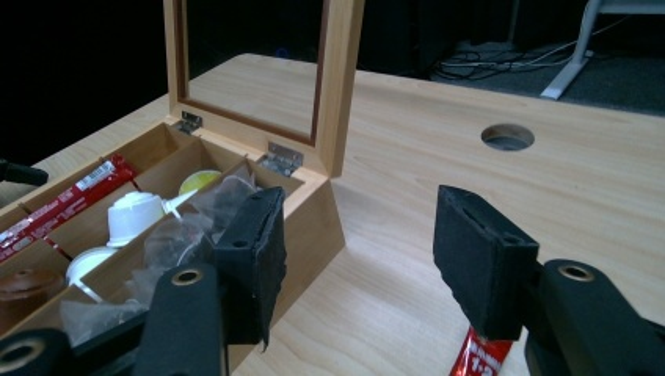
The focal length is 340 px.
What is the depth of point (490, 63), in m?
1.82
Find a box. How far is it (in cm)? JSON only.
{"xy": [258, 133], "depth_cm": 27.7}
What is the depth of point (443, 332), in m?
0.22
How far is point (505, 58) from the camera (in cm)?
182.6
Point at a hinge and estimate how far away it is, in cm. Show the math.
Location: (283, 160)
Endpoints: (277, 172), (286, 149)
Span in pixels = √((286 − 277)² + (172 − 149)²) = 25 px
Physical span ≈ 2.0 cm
Depth = focal length × physical span ÷ span in pixels = 340 × 2.0 ÷ 25 = 27.2 cm
